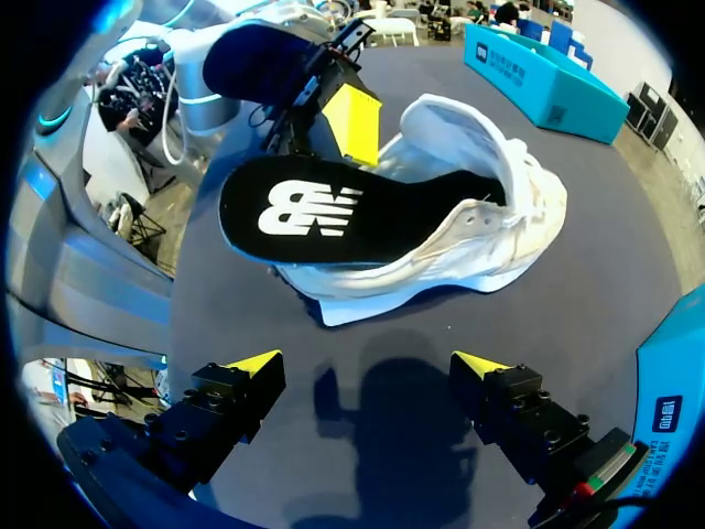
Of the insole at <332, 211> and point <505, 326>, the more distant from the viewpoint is point <505, 326>.
